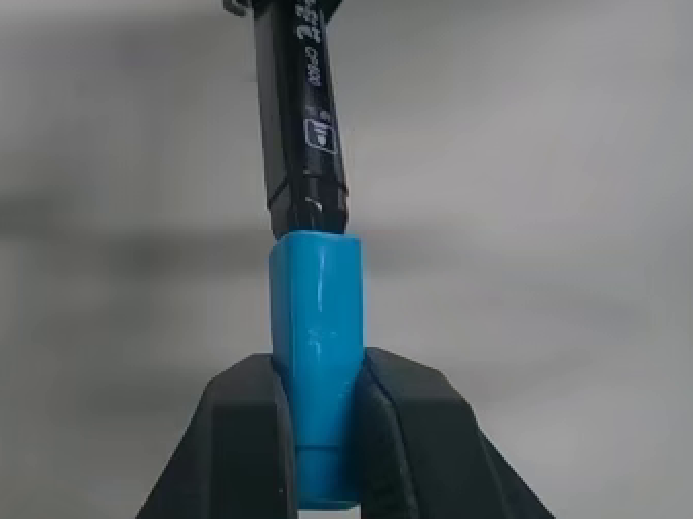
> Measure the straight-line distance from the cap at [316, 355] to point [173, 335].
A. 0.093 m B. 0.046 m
A
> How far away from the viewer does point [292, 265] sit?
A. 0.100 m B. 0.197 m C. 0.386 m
A
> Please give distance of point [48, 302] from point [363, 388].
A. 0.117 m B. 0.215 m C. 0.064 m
A
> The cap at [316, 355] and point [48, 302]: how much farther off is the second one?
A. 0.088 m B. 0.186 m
A
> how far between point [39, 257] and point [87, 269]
0.013 m
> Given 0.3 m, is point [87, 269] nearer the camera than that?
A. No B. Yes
B
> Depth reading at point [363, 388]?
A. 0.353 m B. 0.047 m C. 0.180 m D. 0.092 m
D
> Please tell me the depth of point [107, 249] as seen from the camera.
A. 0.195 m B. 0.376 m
A
